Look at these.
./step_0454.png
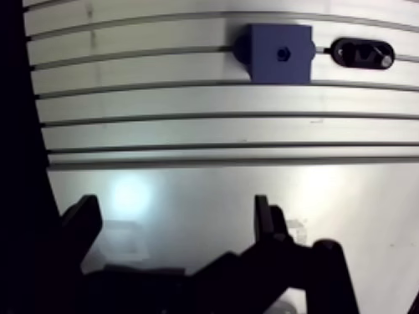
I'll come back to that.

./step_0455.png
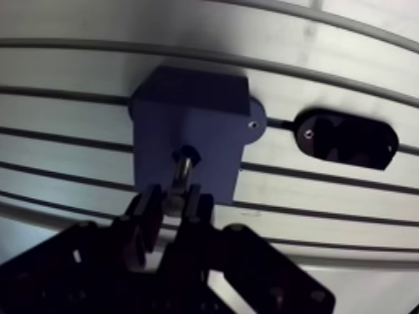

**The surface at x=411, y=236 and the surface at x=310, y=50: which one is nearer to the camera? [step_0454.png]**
I'd say the surface at x=310, y=50.

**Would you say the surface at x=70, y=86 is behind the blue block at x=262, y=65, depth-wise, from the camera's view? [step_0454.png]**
Yes.

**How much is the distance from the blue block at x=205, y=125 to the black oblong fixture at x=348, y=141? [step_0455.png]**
Around 0.136 m, point to point.

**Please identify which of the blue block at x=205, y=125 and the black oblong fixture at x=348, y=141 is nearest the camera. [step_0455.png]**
The blue block is closer.

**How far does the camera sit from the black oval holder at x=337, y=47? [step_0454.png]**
It's 0.418 m away.

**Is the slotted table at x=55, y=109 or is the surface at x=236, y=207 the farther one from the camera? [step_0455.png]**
The surface at x=236, y=207 is further away.

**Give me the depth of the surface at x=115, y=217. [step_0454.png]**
Looks like 0.555 m.

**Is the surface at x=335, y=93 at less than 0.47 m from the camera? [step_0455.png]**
Yes.

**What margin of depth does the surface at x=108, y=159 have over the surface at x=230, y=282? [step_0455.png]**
That's about 0.187 m.

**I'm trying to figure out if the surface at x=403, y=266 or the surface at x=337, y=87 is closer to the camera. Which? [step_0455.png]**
The nearer one is the surface at x=337, y=87.

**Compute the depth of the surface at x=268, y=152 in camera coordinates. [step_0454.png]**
Approximately 0.504 m.

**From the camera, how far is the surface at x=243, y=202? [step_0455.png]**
It's roughly 0.330 m from the lens.

